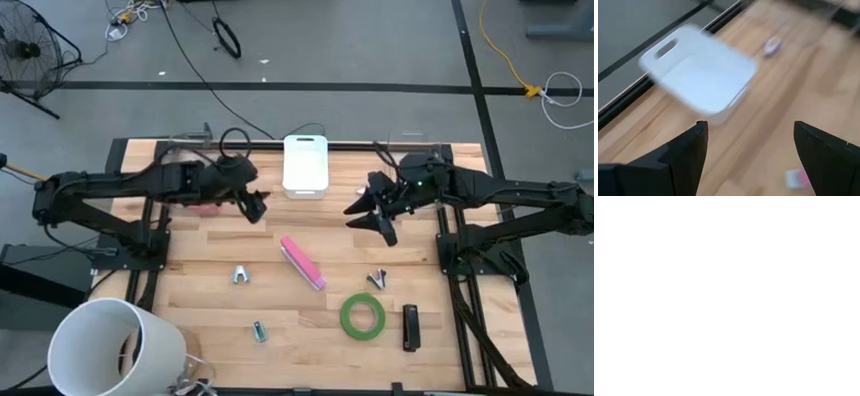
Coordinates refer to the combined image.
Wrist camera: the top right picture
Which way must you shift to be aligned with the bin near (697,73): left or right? Left.
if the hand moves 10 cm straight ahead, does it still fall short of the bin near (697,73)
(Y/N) Y.
